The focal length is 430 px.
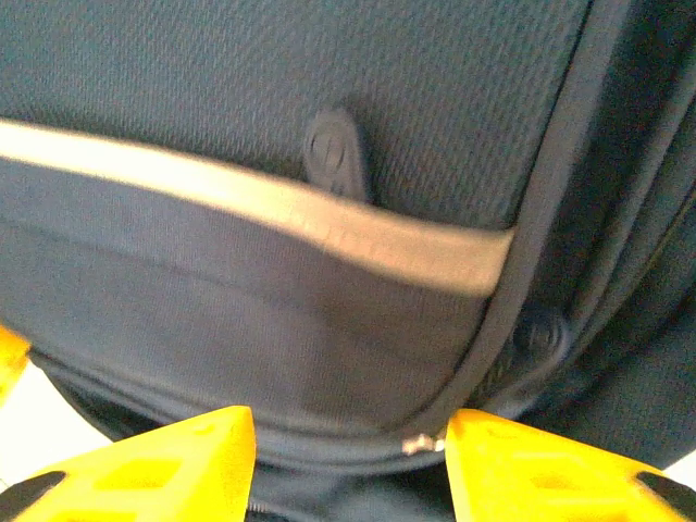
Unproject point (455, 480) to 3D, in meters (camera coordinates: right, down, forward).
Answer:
(0.021, 0.045, 0.086)

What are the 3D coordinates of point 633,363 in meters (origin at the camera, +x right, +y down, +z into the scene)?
(0.063, 0.023, 0.094)

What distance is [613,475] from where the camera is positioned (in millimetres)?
63

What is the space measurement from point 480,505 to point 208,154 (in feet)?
0.27

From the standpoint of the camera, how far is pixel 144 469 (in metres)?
0.07

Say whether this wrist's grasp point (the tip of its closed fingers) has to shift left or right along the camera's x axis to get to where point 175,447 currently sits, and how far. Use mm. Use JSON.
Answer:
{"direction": "left", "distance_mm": 31}

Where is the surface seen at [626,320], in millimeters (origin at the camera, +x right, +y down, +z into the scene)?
(59, 13, 90)

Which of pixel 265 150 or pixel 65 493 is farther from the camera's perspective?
pixel 265 150

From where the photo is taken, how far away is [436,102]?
0.07m

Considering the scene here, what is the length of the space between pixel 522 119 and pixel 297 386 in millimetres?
74

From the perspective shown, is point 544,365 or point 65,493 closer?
point 65,493

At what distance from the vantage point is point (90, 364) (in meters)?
0.13

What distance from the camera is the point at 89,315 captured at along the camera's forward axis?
11.9cm

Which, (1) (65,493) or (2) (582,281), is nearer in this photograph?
(1) (65,493)

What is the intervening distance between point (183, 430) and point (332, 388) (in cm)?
3.4

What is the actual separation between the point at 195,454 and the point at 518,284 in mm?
63

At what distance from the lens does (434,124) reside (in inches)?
2.81

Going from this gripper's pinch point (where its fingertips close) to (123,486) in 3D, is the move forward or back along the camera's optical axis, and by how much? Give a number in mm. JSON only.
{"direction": "back", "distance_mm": 26}

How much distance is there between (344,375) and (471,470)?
3.3 cm

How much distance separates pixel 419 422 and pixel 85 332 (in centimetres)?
9.7

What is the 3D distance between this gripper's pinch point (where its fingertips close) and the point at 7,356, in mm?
105

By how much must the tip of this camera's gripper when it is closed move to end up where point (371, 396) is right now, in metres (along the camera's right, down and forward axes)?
(0.004, -0.004, 0.004)

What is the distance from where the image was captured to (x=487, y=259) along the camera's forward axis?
7.5cm

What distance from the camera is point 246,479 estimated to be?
3.49 inches

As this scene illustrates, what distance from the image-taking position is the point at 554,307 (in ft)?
0.28
